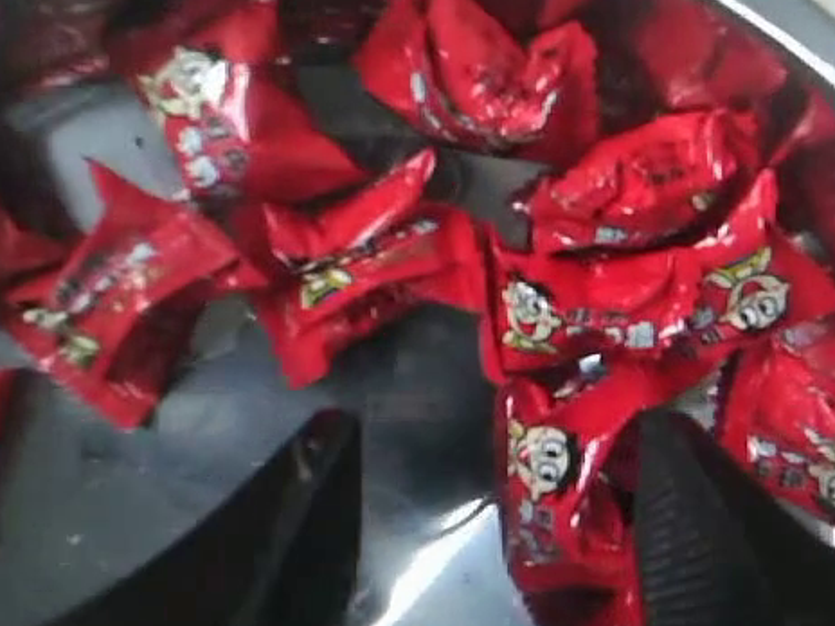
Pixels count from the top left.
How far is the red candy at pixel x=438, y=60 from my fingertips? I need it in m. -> Something like 0.061 metres.
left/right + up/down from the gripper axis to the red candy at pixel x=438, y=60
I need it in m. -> Move 0.010 metres left and 0.051 metres up.
